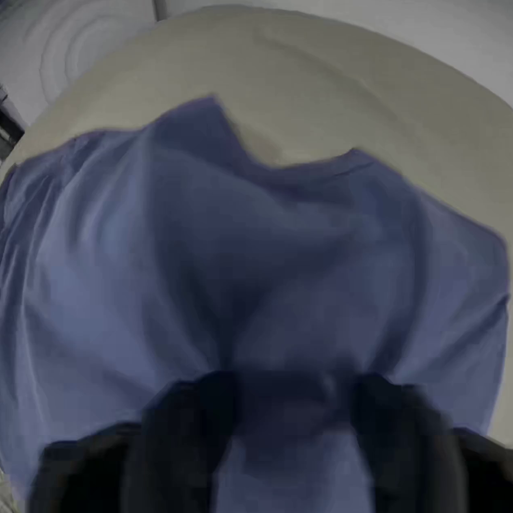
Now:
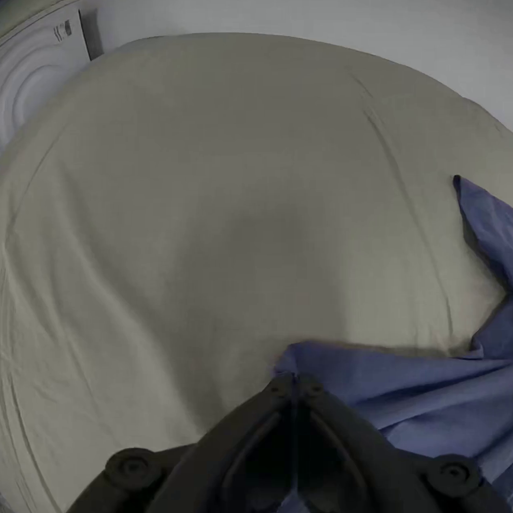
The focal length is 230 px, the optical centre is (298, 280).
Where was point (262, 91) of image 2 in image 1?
[438, 128]
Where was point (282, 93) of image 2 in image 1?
[452, 137]
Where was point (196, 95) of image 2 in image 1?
[386, 112]
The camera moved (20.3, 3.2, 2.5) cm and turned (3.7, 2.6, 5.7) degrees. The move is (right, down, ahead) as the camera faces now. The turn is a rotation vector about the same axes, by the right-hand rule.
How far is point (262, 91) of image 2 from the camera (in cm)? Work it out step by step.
In image 1: (438, 128)
Lens distortion: too large to triangulate
Depth ~ 22.5 cm
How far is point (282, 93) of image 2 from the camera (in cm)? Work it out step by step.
In image 1: (452, 137)
Lens distortion: too large to triangulate
Depth ~ 22.8 cm
